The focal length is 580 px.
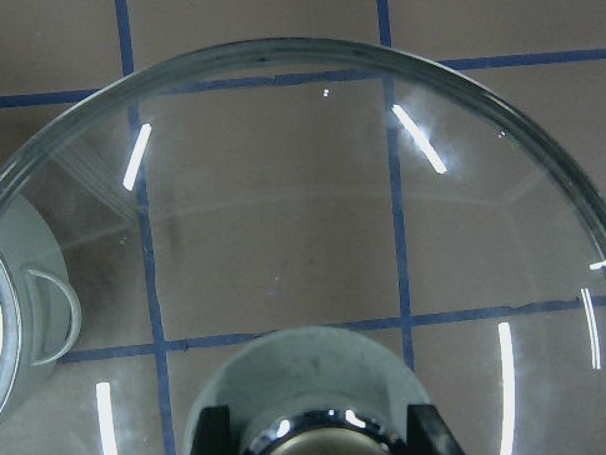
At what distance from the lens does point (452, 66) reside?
54.9cm

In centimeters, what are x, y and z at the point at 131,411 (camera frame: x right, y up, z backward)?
(-16.2, -17.5, -54.5)

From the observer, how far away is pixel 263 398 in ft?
0.495

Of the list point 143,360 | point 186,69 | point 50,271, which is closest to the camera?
point 186,69

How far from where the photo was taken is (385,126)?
54.4cm

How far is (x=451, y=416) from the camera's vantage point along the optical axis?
0.576m

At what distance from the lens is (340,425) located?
0.137m

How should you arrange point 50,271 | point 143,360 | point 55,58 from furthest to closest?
point 143,360, point 55,58, point 50,271

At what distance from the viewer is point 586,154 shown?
0.571 metres

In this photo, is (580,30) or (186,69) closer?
(186,69)

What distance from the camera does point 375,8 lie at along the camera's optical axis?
0.536m

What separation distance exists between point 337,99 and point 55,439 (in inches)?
16.34

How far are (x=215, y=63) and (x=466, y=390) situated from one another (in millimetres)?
485

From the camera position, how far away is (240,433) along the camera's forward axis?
0.147 metres

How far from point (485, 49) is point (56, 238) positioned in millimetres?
431

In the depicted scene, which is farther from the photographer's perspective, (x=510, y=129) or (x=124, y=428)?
(x=124, y=428)

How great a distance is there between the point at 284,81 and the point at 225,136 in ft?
0.241

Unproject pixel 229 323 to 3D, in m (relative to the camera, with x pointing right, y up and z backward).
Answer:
(-0.070, -0.091, -0.547)

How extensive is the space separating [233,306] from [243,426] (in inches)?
15.86

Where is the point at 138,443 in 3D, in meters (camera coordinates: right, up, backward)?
(-0.157, -0.206, -0.548)

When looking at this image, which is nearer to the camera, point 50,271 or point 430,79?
point 430,79

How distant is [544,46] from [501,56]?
0.137ft

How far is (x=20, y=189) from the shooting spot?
0.183 metres
